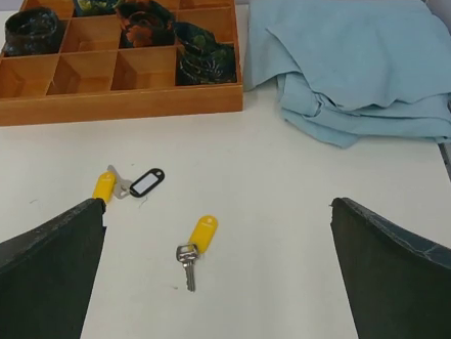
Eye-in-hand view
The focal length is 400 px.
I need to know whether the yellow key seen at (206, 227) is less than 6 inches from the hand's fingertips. no
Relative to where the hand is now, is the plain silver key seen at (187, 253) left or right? left
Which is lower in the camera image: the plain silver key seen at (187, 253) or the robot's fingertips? the plain silver key seen at (187, 253)
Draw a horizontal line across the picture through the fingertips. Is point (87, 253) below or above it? below
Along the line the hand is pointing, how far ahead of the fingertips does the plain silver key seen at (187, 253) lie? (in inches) approx. 4.4 inches
